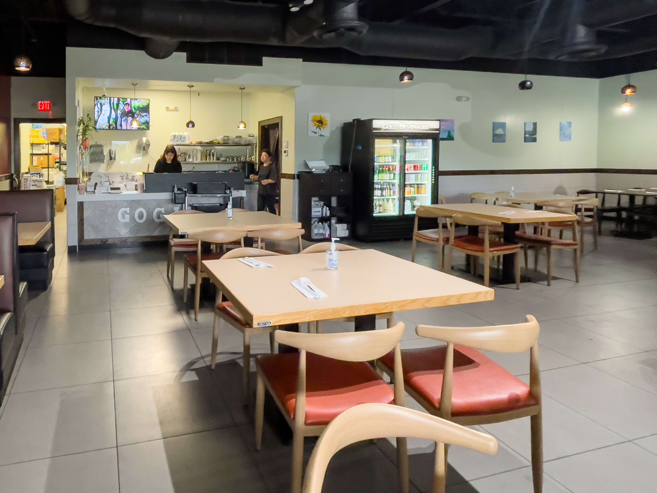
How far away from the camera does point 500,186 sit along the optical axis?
430 inches

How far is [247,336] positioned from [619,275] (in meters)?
5.13

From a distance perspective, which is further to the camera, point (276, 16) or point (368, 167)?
point (368, 167)

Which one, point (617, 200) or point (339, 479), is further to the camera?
point (617, 200)

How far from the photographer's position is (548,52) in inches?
327

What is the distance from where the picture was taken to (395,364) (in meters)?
2.23

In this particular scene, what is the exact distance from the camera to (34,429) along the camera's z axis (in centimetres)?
285

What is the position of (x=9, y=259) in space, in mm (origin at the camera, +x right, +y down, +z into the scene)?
(-2044, 82, 3654)

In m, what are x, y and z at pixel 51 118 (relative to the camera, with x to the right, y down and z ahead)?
(-5.18, -2.40, 10.66)

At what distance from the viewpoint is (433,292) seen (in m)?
2.60

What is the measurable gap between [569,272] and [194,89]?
6825mm

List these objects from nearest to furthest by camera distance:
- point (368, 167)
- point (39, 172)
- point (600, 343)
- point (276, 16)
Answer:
point (600, 343)
point (276, 16)
point (368, 167)
point (39, 172)

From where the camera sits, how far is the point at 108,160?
1137cm

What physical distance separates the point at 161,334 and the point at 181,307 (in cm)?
76

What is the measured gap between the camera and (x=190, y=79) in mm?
8430

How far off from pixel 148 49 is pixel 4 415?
6144mm

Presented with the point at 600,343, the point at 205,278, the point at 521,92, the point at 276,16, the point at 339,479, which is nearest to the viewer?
the point at 339,479

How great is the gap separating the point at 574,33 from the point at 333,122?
12.6ft

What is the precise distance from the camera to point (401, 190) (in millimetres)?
9406

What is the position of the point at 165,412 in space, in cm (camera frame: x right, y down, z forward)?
(-87, 89, 306)

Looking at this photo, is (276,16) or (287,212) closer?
(276,16)

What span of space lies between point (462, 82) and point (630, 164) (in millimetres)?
3734

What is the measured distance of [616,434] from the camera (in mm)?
2824
